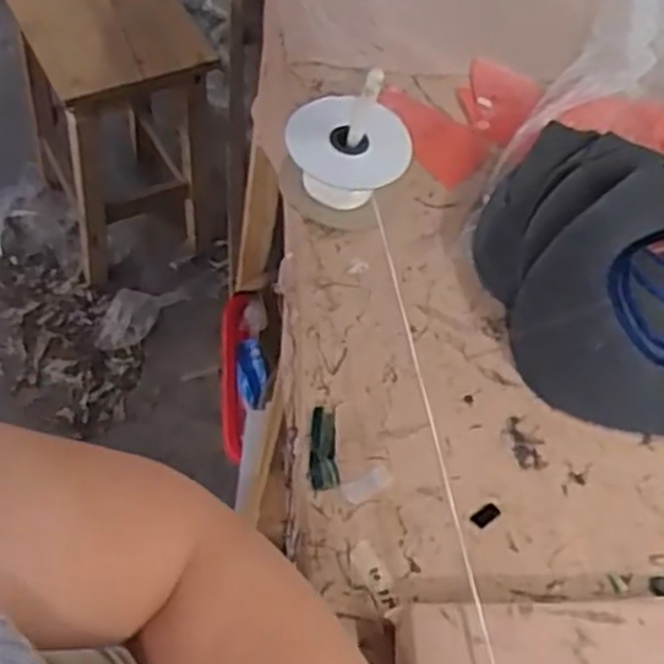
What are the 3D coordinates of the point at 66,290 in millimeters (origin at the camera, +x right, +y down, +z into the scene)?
(-457, -71, 1384)

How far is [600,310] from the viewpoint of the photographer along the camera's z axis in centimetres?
55.8

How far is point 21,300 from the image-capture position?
137.0 cm

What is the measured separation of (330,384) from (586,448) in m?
0.17

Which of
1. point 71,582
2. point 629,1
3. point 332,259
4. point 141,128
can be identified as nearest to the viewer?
point 71,582

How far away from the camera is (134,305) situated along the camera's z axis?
137.1cm

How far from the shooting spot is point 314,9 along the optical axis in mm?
730

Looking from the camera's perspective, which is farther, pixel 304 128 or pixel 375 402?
pixel 304 128

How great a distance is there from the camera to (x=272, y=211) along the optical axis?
1.02 meters

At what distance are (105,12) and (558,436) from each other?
91.3 centimetres

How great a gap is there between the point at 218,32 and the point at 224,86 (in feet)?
0.82

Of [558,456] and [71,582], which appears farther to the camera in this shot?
[558,456]

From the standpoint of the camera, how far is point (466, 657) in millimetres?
437

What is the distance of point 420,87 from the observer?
711 mm

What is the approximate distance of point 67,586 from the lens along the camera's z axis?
32.5 centimetres

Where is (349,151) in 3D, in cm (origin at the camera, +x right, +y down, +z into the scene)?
(1.3, -13.2, 59.1)

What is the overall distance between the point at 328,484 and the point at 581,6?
22.09 inches

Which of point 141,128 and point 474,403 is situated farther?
point 141,128

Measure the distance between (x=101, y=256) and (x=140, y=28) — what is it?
1.405ft

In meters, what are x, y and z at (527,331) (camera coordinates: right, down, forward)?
(0.135, -0.001, 0.571)

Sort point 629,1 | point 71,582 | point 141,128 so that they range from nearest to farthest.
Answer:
point 71,582 < point 629,1 < point 141,128

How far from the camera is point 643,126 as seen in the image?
69.4 cm

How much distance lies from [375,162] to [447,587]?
0.960 ft
